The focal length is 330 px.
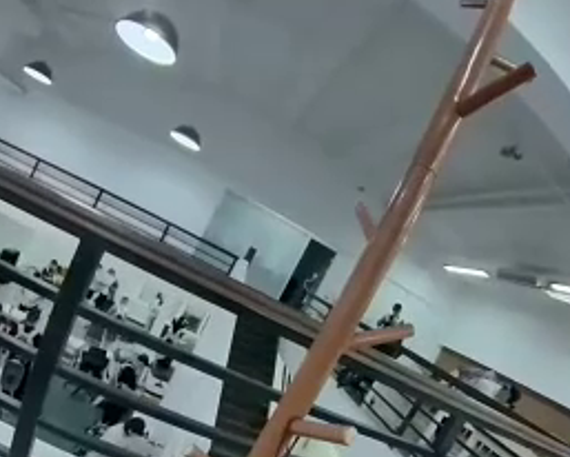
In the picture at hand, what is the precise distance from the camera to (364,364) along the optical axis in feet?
3.048

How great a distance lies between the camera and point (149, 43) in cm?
243.9

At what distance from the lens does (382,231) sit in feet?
1.163

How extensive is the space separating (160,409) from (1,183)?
749 millimetres

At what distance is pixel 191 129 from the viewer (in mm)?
5440

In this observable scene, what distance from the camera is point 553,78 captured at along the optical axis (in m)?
1.047

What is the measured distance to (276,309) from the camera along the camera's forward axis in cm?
88.2

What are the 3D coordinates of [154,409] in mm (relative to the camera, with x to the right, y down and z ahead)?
(-364, 482, 784)

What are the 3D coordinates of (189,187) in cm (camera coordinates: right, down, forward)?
(-171.5, -77.7, 604.1)

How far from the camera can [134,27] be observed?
7.526 ft

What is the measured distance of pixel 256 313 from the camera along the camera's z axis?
2.842 ft

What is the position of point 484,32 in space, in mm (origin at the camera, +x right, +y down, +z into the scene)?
(256, -269, 393)

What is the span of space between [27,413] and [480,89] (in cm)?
119.9

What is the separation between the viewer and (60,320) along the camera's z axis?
0.748 m
